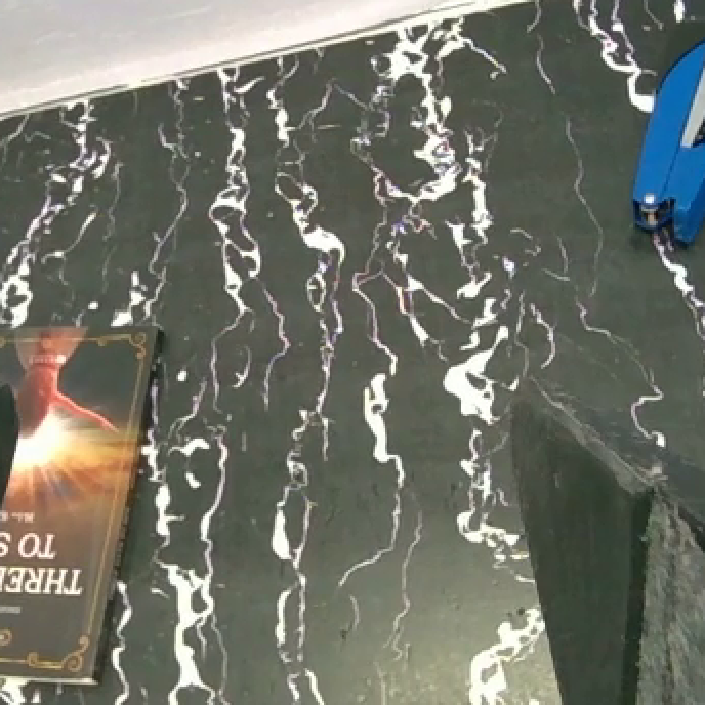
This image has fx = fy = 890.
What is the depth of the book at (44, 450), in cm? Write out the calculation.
True size ≈ 21.1 cm
Edges: (28, 679), (53, 326)
Size in pixels = √((53 - 28)² + (679 - 326)²) = 354 px
Distance = focal length × true size / size in pixels = 890 × 21.1 / 354 = 53.0 cm
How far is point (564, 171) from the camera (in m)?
0.544
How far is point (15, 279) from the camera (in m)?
0.620
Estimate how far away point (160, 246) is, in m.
0.601
